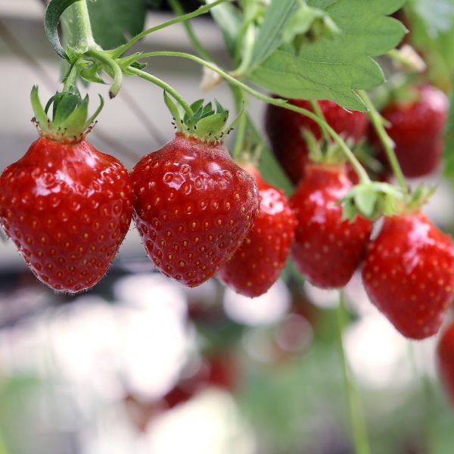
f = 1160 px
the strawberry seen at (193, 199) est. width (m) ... 0.032
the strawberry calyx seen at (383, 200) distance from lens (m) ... 0.355
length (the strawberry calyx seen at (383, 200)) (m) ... 0.028
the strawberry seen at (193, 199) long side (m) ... 0.048
